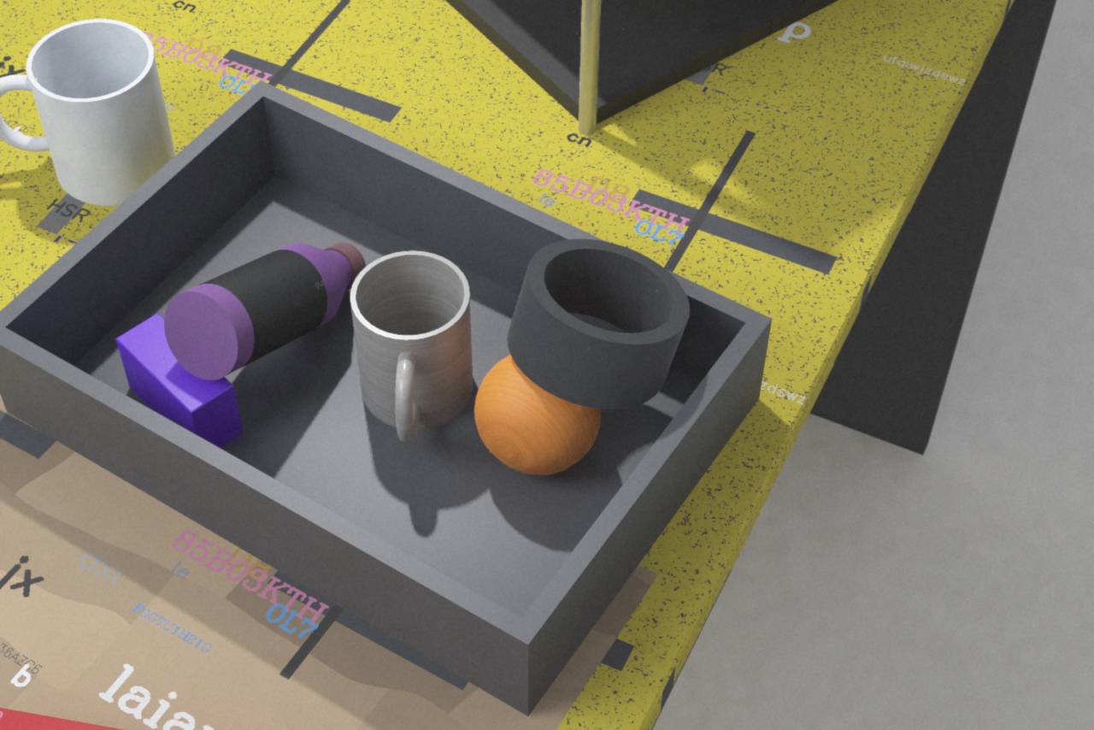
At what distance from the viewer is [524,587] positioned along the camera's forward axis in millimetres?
989

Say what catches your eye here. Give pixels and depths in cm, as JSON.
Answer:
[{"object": "block", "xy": [178, 385], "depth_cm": 102.0}, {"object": "mug", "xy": [413, 362], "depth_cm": 100.0}]

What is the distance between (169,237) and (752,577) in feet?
3.455

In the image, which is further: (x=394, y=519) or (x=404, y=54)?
(x=404, y=54)

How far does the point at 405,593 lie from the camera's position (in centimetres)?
92.4

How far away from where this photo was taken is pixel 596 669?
0.960m

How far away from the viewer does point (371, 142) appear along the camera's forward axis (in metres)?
1.115

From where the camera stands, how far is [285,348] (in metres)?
1.100

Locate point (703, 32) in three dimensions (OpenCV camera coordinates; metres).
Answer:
(0.114, -0.243, 1.279)

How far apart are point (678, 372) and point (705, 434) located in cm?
9.1

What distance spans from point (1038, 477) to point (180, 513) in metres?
1.338

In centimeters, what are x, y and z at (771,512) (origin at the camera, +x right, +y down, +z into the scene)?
(26.3, 17.3, 206.0)

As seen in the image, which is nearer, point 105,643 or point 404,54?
point 105,643

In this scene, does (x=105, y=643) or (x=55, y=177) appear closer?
(x=105, y=643)

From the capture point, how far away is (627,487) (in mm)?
945

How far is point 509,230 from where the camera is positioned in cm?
109.0

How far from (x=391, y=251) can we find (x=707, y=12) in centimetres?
32.0

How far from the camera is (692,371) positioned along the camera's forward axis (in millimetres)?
1081
